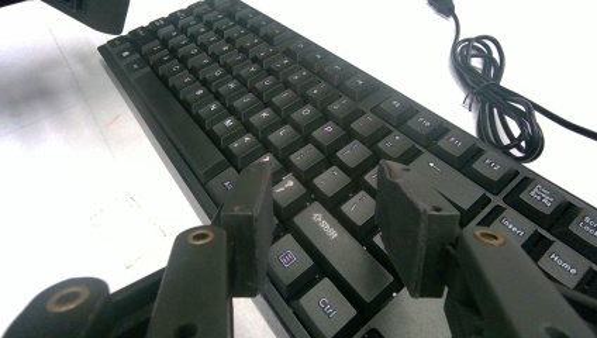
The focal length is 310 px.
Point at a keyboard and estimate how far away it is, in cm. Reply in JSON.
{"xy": [245, 95], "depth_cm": 19.1}
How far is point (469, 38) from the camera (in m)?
0.230
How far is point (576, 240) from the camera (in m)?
0.117
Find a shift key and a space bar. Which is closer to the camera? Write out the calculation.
Shift key: pixel (359, 276), depth: about 11.6 cm
Space bar: pixel (206, 161), depth: about 15.9 cm
Comparison: 11.6 < 15.9
Closer to the camera: shift key
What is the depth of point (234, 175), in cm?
15.1
